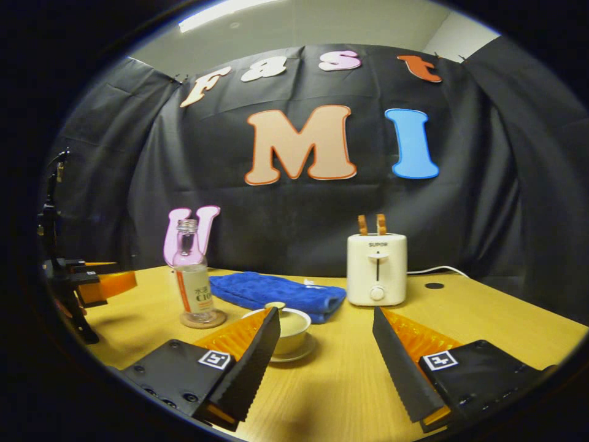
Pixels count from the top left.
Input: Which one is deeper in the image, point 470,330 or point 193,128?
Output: point 193,128
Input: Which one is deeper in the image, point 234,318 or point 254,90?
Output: point 254,90
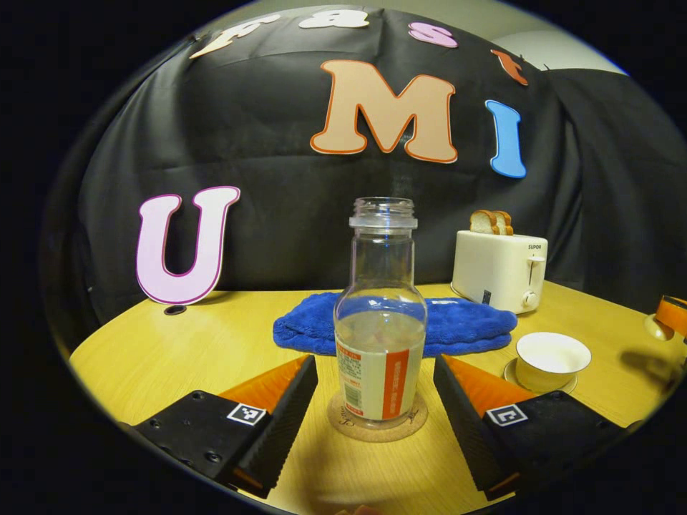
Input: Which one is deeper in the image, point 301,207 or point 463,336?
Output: point 301,207
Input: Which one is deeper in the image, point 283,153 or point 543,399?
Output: point 283,153
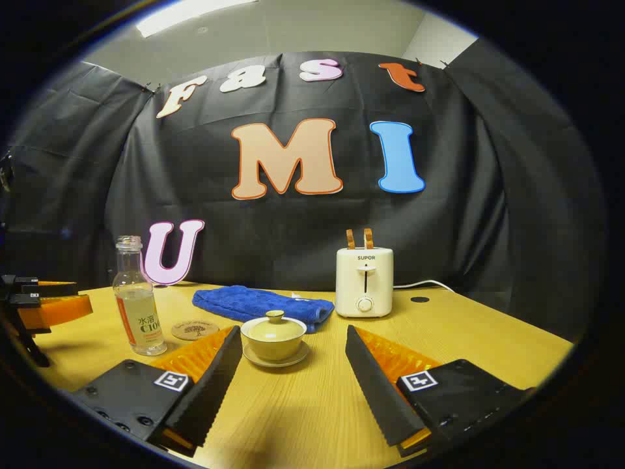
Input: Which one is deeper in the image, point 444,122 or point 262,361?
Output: point 444,122
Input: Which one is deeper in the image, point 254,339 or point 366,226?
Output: point 366,226
